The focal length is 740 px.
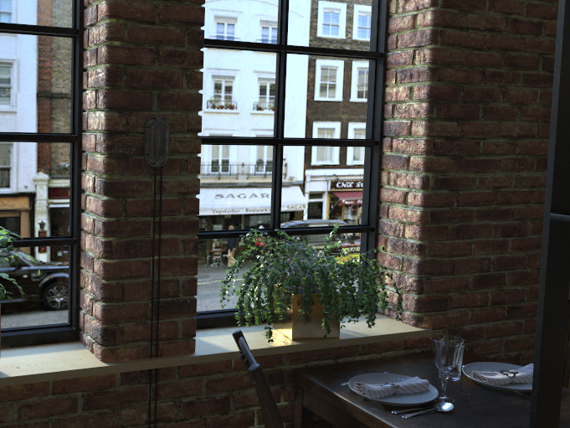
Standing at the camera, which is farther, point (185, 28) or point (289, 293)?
point (289, 293)

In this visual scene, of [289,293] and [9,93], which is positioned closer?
[9,93]

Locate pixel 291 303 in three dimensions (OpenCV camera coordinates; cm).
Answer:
(2, 31, 257)

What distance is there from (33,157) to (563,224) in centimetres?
169

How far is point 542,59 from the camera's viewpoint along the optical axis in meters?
3.02

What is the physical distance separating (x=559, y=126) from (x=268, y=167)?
1708mm

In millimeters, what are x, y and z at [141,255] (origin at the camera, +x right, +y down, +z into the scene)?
(-437, 129, 2229)

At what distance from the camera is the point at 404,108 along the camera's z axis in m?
2.85

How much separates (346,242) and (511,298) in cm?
69

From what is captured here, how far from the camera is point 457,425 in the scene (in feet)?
7.12

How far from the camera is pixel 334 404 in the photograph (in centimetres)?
236

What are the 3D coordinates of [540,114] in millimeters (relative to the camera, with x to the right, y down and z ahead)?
(987, -392, 3041)

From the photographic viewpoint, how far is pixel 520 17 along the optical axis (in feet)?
9.66

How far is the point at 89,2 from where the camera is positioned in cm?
225

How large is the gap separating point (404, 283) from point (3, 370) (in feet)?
4.96

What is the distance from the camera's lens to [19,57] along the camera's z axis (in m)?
2.24

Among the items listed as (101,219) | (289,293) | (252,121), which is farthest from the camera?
(252,121)

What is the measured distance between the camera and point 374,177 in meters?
3.00

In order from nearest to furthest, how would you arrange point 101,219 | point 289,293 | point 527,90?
point 101,219, point 289,293, point 527,90

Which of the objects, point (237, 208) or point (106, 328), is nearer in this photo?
point (106, 328)

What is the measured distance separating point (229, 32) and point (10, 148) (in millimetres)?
882

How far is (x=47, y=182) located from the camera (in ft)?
7.66

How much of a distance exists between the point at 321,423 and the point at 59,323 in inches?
38.9
